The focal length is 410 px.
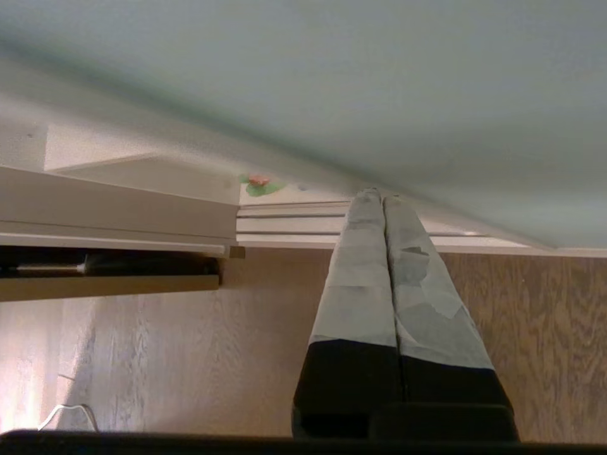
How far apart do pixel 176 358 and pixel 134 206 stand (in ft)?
2.094

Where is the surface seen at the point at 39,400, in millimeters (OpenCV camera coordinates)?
(-1168, 771, 1921)

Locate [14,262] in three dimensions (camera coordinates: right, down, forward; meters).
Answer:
(-0.570, 0.070, 0.864)

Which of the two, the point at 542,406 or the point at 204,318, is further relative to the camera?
the point at 204,318

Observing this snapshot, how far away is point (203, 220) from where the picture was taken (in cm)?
102.5

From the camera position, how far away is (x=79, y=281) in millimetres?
913

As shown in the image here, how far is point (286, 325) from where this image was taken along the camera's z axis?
1066 mm

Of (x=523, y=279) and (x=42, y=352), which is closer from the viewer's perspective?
(x=523, y=279)

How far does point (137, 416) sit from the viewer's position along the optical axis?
1434 millimetres

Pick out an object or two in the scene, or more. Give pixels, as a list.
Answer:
- green toy (257,184)

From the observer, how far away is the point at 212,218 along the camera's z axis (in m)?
1.045

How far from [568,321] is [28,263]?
3.475 feet

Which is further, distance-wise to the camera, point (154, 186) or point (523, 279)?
point (154, 186)

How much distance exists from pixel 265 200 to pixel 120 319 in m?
0.858

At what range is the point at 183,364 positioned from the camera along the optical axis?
1.304 metres

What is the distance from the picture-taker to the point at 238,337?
1166 millimetres

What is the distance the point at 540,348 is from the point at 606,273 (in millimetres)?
176

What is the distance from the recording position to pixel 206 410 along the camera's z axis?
1.225m
